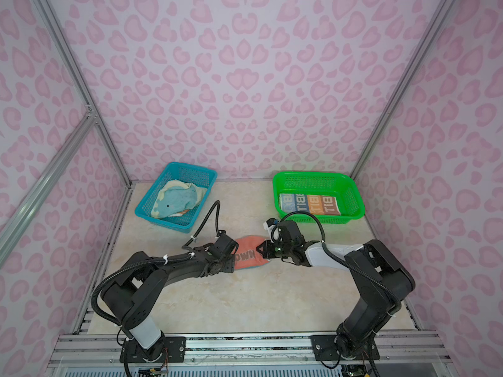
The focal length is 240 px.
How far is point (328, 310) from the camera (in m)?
0.831
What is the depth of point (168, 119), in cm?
100.5
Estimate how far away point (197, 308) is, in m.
0.837
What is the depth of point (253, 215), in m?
1.089
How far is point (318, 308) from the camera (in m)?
0.837
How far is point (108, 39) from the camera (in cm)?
78.3
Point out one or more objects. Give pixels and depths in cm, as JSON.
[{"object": "teal yellow hippo towel", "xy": [178, 197], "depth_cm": 109.4}, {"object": "aluminium base rail", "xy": [237, 356], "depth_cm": 73.8}, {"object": "left diagonal aluminium strut", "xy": [15, 227], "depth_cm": 58.3}, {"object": "teal plastic basket", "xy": [205, 178], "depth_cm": 115.6}]
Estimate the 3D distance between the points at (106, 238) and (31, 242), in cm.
39.0
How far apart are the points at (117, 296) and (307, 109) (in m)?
0.941
